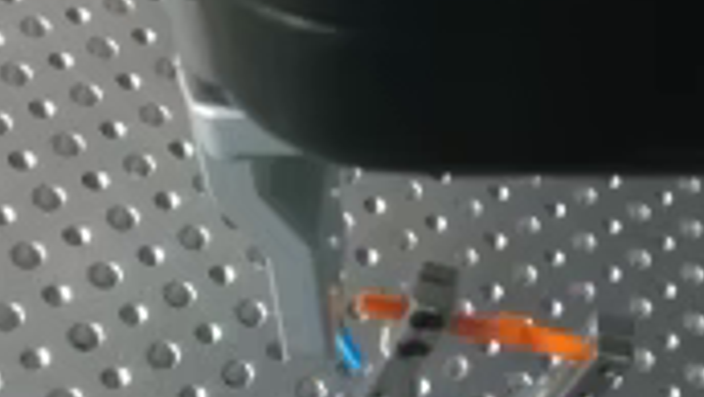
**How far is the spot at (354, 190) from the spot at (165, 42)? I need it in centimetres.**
7.5

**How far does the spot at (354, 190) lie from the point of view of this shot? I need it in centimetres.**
38.2

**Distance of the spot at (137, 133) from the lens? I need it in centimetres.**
37.3

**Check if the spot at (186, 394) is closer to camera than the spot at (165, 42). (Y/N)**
Y

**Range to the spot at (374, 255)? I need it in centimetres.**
37.2

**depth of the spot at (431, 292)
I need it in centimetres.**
16.0

